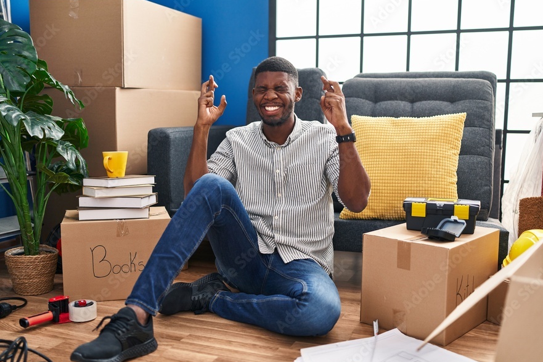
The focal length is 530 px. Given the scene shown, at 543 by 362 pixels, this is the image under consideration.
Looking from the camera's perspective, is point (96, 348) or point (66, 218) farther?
point (66, 218)

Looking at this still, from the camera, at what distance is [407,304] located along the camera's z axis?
1653mm

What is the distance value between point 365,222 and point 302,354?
2.53 ft

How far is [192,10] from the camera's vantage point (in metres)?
3.27

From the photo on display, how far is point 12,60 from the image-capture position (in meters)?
1.84

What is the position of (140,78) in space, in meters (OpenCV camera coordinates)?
(-0.64, -0.50, 2.63)

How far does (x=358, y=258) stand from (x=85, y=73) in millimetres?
1545

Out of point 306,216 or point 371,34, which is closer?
point 306,216

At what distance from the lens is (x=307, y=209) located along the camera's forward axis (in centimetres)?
179

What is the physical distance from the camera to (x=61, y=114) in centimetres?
258

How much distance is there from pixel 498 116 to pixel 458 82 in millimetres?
674

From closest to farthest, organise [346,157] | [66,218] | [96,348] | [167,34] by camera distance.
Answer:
[96,348] → [346,157] → [66,218] → [167,34]

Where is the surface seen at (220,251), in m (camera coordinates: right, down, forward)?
(-0.17, 0.23, 1.73)

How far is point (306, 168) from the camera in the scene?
1.79 metres

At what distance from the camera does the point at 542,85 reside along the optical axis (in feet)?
9.11

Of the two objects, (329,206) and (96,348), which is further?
(329,206)

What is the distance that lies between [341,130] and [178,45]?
1617 millimetres

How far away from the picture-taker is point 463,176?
2192mm

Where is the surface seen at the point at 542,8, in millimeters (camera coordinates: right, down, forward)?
(1369, -873, 2738)

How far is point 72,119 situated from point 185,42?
3.40 feet

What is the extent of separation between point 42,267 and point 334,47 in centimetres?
201

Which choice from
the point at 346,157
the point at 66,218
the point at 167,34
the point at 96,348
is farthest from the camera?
the point at 167,34

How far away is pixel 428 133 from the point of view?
2.16 m
